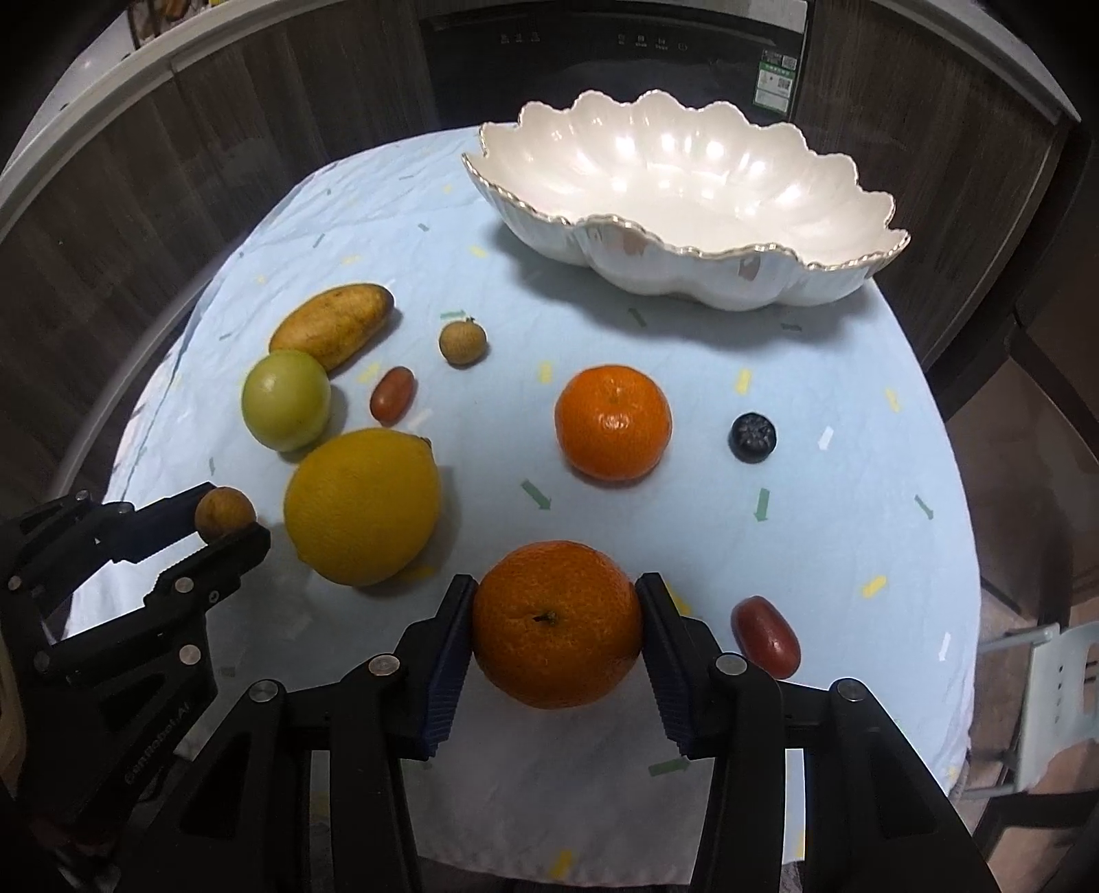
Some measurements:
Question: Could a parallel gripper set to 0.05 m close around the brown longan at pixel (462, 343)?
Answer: Yes.

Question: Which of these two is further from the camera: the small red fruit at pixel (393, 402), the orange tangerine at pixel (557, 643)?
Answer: The small red fruit.

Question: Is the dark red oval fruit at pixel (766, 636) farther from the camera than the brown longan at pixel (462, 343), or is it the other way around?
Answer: The brown longan.

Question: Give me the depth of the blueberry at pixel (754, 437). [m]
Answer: 0.164 m.

